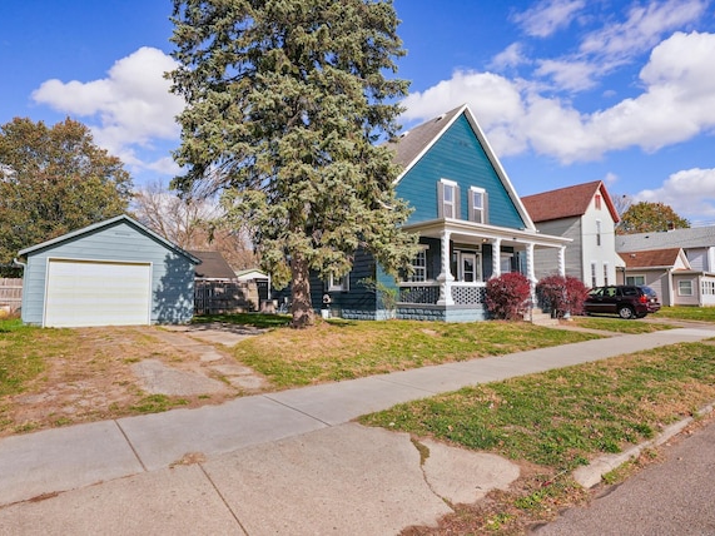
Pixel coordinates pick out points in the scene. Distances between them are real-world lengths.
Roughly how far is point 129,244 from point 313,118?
8.73 metres

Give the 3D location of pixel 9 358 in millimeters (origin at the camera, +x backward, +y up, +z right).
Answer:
(-8456, -1725, -6610)

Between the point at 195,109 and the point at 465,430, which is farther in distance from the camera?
the point at 195,109

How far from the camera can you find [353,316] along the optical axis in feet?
58.0

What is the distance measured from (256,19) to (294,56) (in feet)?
4.43

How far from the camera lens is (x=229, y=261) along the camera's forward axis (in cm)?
5346

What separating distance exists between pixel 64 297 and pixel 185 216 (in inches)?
1075

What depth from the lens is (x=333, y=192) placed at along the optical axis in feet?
34.3

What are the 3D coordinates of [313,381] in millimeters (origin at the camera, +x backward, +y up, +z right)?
(-7327, -1883, -724)

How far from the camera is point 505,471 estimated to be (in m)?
3.93

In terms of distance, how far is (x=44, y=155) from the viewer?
31486 millimetres

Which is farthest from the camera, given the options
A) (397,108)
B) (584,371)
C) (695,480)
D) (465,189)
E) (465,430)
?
(465,189)

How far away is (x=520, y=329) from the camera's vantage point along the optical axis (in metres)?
14.1

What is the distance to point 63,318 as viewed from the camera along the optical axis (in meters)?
14.6

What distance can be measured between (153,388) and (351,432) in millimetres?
3501

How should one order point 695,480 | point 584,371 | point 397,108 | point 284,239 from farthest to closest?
1. point 397,108
2. point 284,239
3. point 584,371
4. point 695,480

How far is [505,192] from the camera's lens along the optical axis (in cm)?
2169

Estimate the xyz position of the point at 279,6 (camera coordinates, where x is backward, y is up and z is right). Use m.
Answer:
(-11.03, 6.52, -1.93)

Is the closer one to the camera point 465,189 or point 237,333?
point 237,333

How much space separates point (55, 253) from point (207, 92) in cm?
768

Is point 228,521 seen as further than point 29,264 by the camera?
No

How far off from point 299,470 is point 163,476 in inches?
44.6

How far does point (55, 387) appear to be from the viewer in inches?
260
